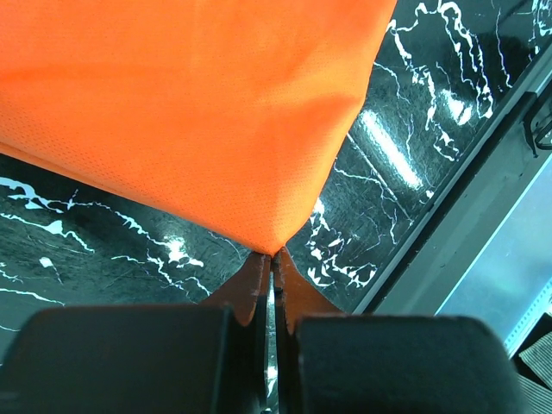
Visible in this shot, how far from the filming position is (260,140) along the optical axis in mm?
151

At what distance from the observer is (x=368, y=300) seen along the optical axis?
359 millimetres

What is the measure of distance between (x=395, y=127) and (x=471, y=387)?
0.918ft

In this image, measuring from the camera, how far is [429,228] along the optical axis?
37.0 centimetres

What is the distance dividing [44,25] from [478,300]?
58.8 centimetres

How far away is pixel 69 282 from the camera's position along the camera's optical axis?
191 millimetres

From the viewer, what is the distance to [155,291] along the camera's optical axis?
0.223 metres

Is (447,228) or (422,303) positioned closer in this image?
(447,228)

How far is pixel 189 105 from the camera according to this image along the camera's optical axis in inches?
5.92

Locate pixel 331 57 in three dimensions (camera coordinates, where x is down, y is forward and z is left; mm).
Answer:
(-79, 173, -28)

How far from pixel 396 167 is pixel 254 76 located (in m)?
0.185

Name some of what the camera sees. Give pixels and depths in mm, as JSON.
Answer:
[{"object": "metal rail", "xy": [483, 224], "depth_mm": 422}]

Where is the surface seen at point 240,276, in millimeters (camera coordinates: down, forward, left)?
(20, 103, 11)

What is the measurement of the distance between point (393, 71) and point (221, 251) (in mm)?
190

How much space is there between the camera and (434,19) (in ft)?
0.857

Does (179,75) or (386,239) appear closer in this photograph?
(179,75)

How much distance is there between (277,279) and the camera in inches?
4.07

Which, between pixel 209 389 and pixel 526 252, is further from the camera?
pixel 526 252
